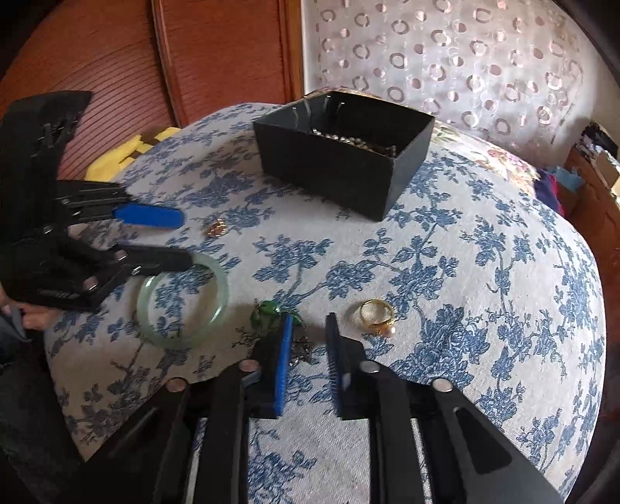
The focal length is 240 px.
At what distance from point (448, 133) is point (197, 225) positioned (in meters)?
1.238

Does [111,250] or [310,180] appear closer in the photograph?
[111,250]

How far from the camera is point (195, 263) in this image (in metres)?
0.160

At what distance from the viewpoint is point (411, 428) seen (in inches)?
1.90

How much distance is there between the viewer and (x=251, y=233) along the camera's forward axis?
0.578 ft

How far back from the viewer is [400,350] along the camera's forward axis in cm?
12.0

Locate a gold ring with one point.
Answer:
[376, 313]

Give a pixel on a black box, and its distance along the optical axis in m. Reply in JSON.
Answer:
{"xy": [340, 156], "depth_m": 0.152}

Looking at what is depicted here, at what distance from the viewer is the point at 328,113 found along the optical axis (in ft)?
0.791

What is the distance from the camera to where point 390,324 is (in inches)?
4.70

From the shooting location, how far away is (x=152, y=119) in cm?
64.1

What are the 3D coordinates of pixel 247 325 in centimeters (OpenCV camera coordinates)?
(-3.6, 3.8, 13.3)

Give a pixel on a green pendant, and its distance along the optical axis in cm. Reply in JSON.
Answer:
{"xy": [271, 311], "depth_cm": 13.1}

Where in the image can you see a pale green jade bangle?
[181,302]

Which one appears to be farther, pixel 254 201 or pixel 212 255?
pixel 254 201

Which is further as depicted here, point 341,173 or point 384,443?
point 341,173

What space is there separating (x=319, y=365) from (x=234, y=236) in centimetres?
11.2

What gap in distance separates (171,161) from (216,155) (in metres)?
0.077

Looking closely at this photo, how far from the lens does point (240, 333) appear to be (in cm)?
13.1

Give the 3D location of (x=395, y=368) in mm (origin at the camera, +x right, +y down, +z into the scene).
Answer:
(47, 58, 113)

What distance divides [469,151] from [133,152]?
4.230 feet
